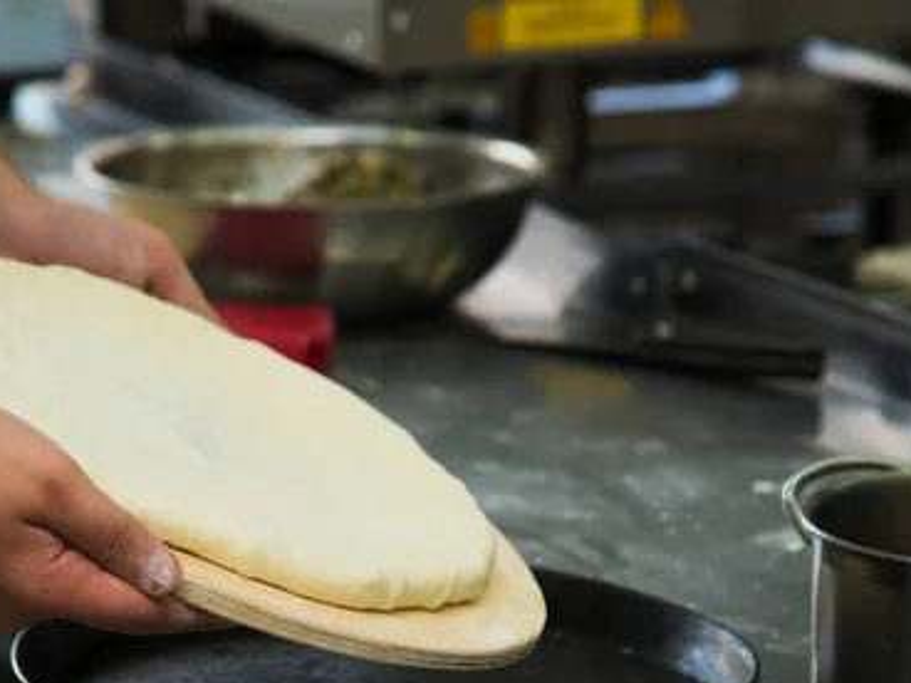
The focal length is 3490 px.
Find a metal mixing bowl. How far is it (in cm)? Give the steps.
Position in the image: (328, 231)
Endpoints: (75, 171), (516, 231)
Apparent size = √((516 - 75)² + (231 - 171)²) = 445 px
True size ≈ 29.5 cm
Distance = focal length · true size / apparent size = 3490 · 29.5 / 445 = 231.4 cm
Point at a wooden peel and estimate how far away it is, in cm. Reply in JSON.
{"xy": [295, 614], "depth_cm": 153.2}
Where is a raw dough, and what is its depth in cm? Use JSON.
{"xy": [199, 429], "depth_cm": 167.0}
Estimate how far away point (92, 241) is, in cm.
188.7
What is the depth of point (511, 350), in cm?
231.7
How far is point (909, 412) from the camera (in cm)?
215.3
